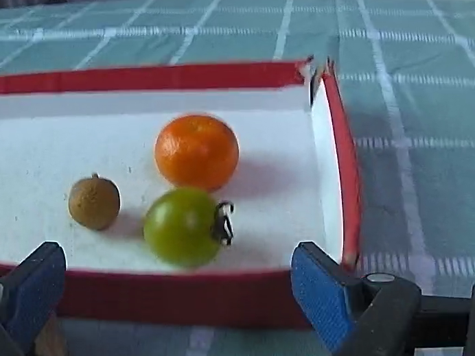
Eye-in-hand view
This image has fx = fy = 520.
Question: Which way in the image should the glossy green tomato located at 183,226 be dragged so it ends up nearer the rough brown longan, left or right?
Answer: left

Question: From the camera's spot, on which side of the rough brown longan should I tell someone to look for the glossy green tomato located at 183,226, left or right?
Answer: right

